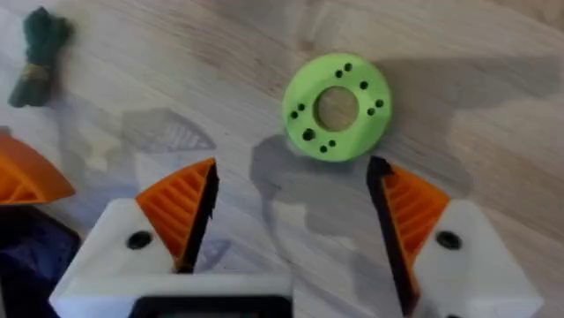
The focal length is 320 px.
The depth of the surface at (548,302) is 0.273 m.
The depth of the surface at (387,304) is 0.305 m.
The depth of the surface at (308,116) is 0.269 m.
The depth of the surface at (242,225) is 0.322 m.
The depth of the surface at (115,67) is 0.321 m.
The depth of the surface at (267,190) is 0.309 m.
